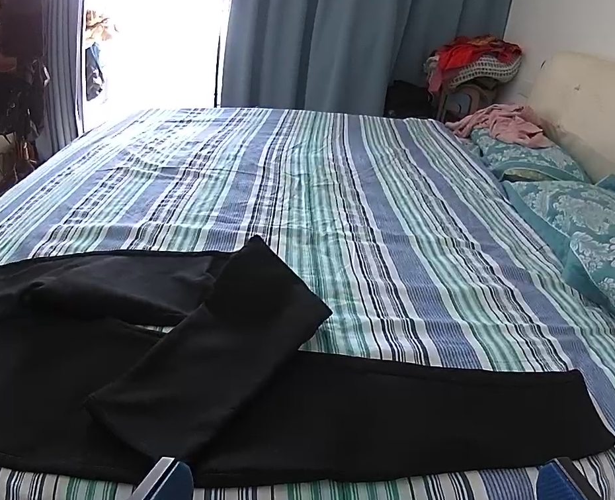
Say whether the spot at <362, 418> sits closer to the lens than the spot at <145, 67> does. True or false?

true

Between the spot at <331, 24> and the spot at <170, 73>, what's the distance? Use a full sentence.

The actual distance between the spot at <331, 24> and the spot at <170, 73> is close to 1.451 metres.

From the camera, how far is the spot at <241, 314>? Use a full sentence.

Along the camera's viewing axis, the spot at <241, 314> is 0.456 metres out.

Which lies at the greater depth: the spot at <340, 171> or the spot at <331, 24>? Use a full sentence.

For the spot at <340, 171> versus the spot at <331, 24>, the deeper object is the spot at <331, 24>.

